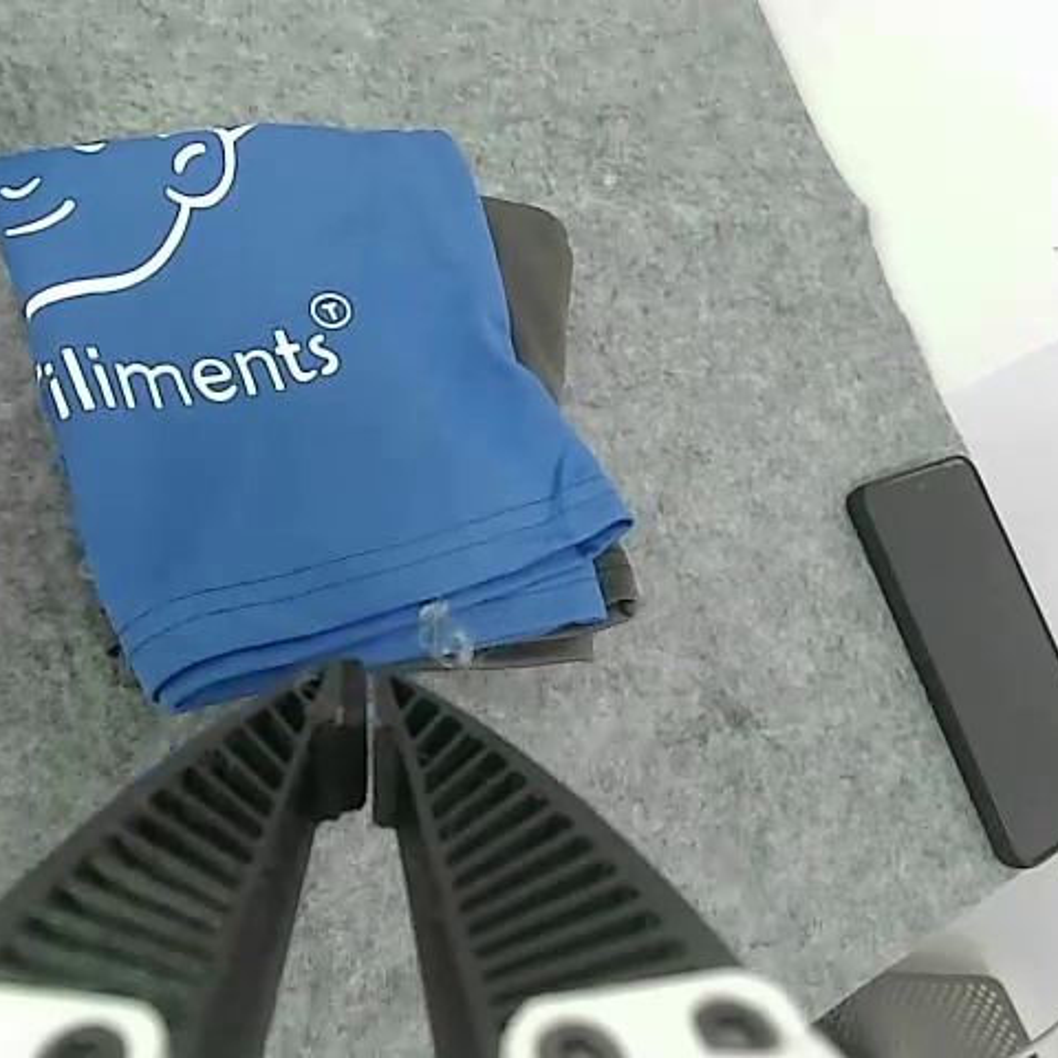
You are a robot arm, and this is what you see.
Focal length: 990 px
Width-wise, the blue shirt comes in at 138 millimetres.
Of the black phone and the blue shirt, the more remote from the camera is the black phone.
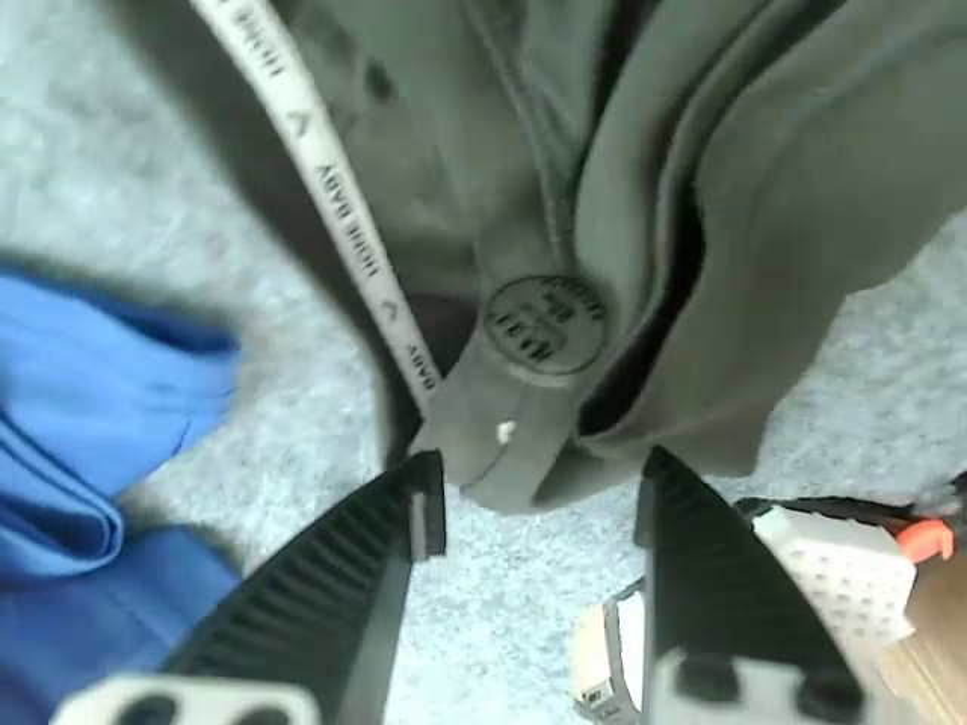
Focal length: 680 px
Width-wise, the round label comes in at 24 millimetres.
